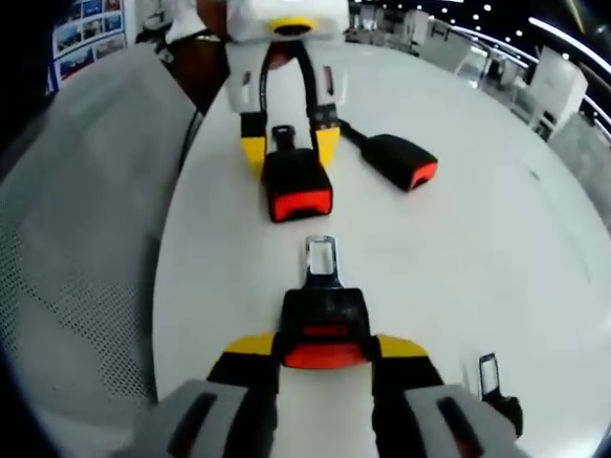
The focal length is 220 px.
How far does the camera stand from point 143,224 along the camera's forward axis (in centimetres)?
17.8

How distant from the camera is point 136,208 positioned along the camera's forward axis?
0.175 metres

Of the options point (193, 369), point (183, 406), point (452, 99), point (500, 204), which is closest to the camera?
point (183, 406)

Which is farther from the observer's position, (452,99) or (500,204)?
(452,99)

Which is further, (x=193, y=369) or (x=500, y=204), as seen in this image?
(x=500, y=204)

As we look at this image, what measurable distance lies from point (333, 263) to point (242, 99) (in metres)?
0.144

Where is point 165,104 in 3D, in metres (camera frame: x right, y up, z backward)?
(-0.203, 0.180, -0.233)

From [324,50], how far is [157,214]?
0.738ft

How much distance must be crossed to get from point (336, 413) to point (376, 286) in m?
0.090

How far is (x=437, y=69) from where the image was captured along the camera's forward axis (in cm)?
80.4

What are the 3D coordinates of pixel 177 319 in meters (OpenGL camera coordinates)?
(-0.093, -0.063, -0.130)

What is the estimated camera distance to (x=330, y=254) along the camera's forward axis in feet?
0.506

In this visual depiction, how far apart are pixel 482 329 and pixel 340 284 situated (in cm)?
12.4

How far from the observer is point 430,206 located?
0.624 ft

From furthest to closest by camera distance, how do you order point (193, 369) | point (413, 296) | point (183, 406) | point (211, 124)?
point (211, 124)
point (413, 296)
point (193, 369)
point (183, 406)

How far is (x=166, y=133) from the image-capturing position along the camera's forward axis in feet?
0.771

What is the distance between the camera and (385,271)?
0.498ft

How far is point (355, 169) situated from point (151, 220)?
0.221m

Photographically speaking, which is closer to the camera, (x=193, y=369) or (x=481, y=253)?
(x=193, y=369)

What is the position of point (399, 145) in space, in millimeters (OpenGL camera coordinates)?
(96, 88, -203)

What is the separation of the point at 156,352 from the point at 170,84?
13.95 inches

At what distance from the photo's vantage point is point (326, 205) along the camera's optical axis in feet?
0.555

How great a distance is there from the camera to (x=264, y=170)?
18.5 cm
